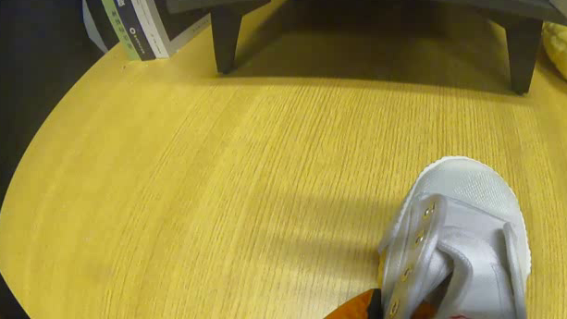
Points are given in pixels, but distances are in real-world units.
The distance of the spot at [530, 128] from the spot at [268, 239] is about 10 inches.
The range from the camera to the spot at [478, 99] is 9 inches.
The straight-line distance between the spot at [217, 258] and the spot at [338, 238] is 4 inches.
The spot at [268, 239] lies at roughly 8 inches from the camera.
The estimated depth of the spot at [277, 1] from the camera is 18 inches.
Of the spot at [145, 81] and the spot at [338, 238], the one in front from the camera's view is the spot at [338, 238].
